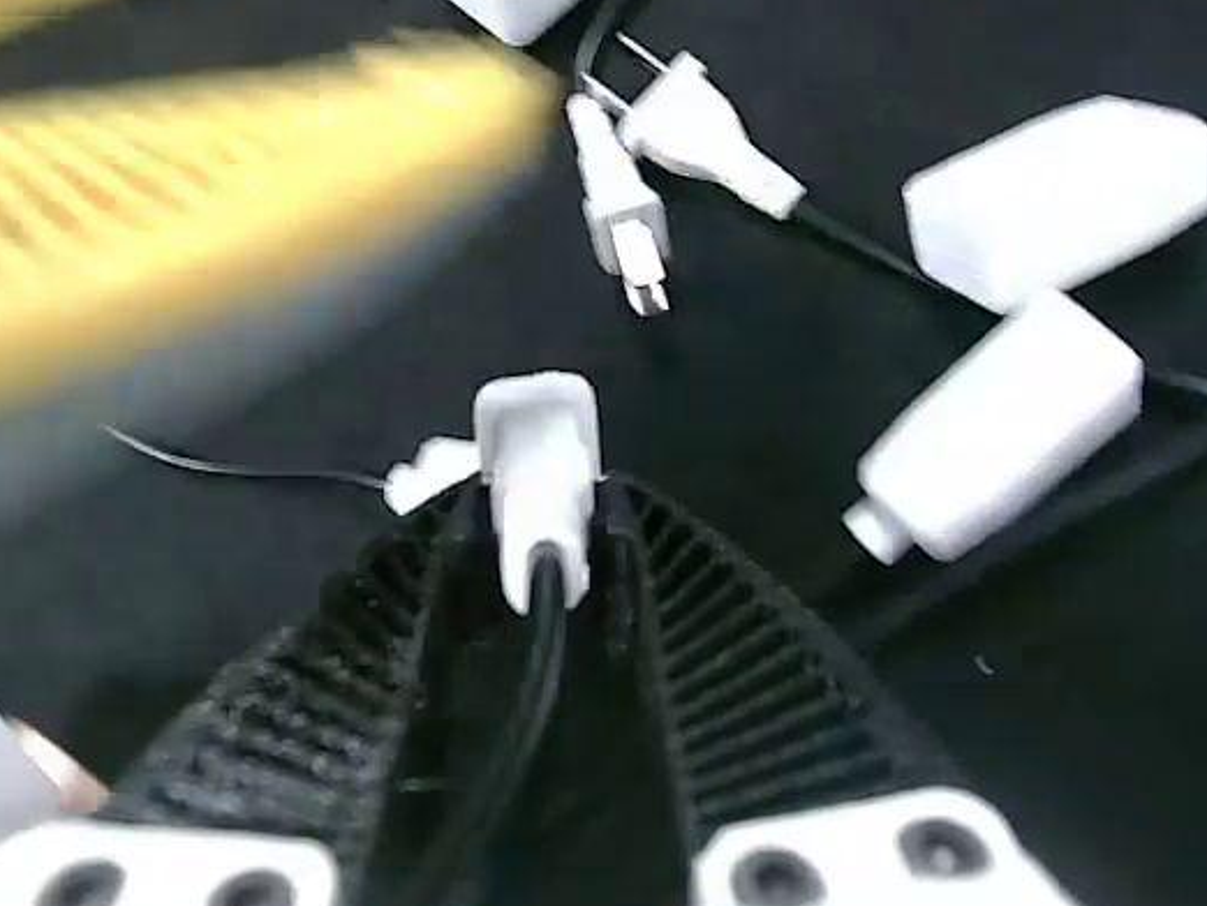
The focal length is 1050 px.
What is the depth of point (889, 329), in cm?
21.8
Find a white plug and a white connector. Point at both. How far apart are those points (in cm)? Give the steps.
White plug: pixel (1048, 387), depth ≈ 18.1 cm
White connector: pixel (623, 206), depth ≈ 21.3 cm
Gap across the image ≈ 8.1 cm
Depth gap = 21.3 - 18.1 = 3.2 cm
Total distance = sqrt(gap across the image^2 + depth gap^2) = sqrt(8.1^2 + 3.2^2) = 8.7 cm
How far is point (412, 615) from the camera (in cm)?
10.4
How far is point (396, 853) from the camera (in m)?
0.083
